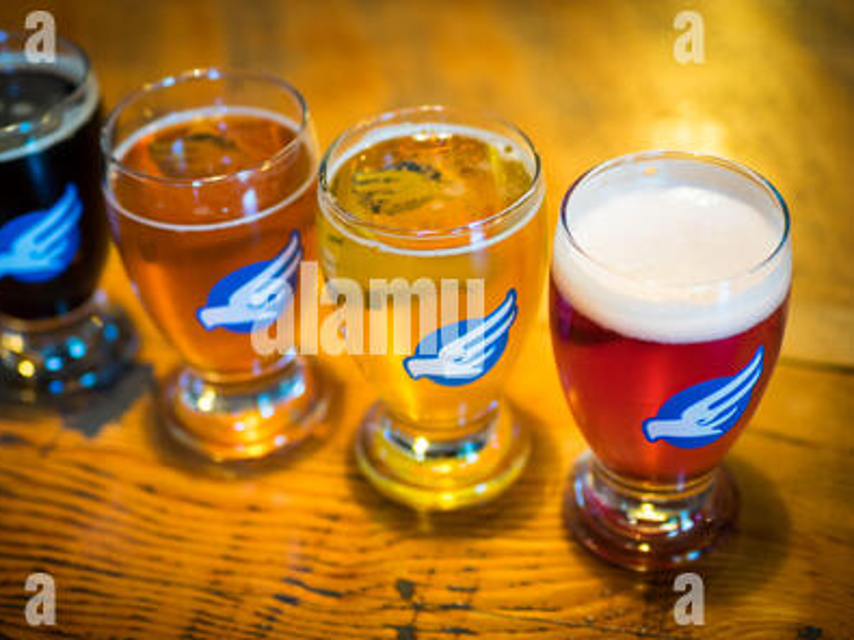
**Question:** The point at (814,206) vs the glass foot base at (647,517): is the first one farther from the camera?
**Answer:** Yes

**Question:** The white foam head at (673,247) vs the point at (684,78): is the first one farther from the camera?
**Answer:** No

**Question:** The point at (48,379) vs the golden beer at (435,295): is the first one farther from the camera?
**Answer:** Yes

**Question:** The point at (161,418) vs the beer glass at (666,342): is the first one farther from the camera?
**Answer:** Yes

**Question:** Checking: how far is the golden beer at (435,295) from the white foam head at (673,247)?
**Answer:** 2.5 inches

